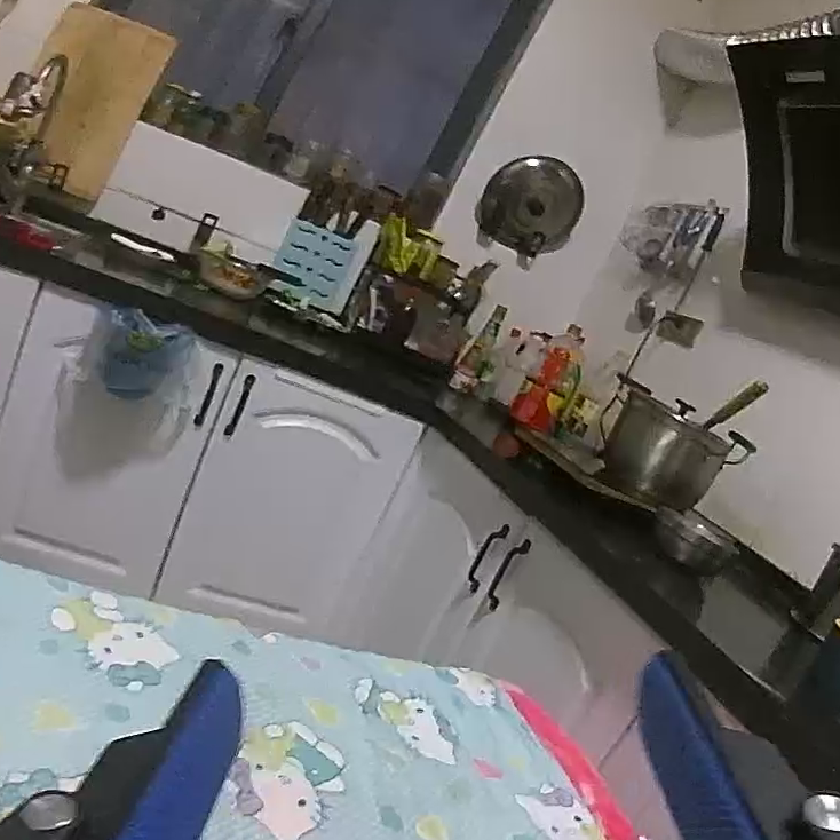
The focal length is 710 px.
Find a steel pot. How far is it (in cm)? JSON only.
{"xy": [663, 458], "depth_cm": 121.3}
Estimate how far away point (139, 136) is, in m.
1.495
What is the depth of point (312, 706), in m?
0.589
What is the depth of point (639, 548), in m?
0.969
